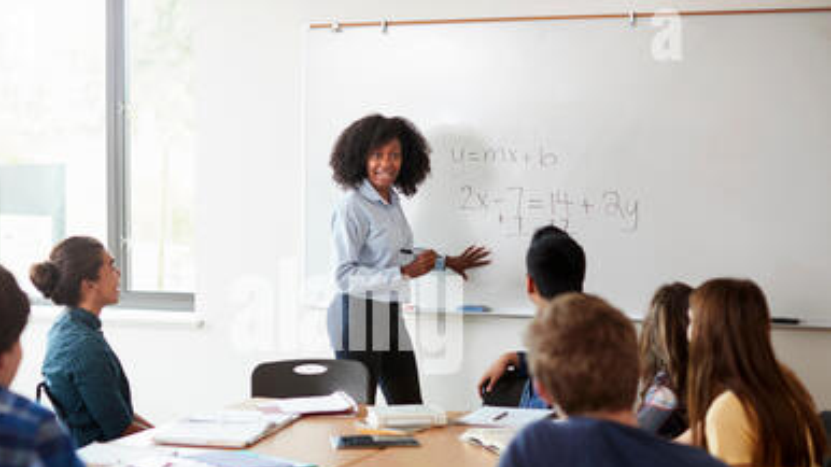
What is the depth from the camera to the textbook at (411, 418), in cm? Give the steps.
Opposite edges: (365, 417), (447, 417)
True size across the view ≈ 24.4 cm
Size in pixels = 447 − 365 = 82 px
Focal length ≈ 1050 px
Distance from the camera = focal length × true size ÷ size in pixels = 1050 × 24.4 ÷ 82 = 312.4 cm
